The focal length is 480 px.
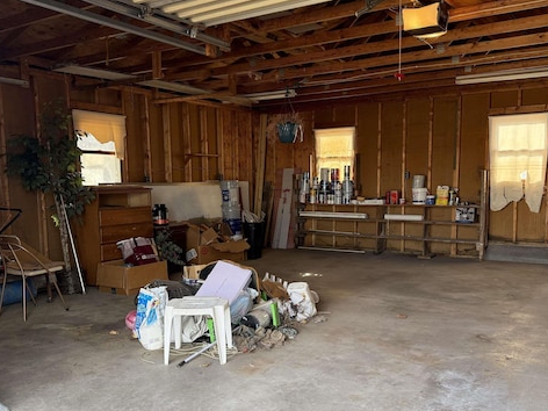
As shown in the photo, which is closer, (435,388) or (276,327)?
(435,388)

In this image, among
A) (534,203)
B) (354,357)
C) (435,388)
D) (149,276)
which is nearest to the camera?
(435,388)

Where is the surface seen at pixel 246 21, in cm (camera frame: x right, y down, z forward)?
(-25, -169, 455)

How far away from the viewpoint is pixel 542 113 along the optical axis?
290 inches

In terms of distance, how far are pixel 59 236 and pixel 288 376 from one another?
4.34 m

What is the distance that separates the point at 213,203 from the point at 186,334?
4.67 m

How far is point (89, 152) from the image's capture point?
674 centimetres

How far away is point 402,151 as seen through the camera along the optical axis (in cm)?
850

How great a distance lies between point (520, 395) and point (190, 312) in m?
2.22

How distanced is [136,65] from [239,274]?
11.6 feet

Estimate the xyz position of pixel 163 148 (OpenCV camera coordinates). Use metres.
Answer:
(-1.79, -0.92, 7.92)

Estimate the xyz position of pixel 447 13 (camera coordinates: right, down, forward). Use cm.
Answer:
(145, -160, 410)

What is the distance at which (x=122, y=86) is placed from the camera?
7.05 meters

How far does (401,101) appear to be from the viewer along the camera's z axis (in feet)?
27.8

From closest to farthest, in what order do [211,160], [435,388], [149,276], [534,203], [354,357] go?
[435,388]
[354,357]
[149,276]
[534,203]
[211,160]

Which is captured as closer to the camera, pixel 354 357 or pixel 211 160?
pixel 354 357

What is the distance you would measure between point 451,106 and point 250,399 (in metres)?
6.72

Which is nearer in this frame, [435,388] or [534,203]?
[435,388]

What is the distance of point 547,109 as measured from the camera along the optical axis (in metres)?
7.34

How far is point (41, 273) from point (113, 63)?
116 inches

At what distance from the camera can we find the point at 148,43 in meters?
5.17

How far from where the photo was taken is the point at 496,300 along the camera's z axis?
16.9ft

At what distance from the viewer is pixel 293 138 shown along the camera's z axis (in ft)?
28.5
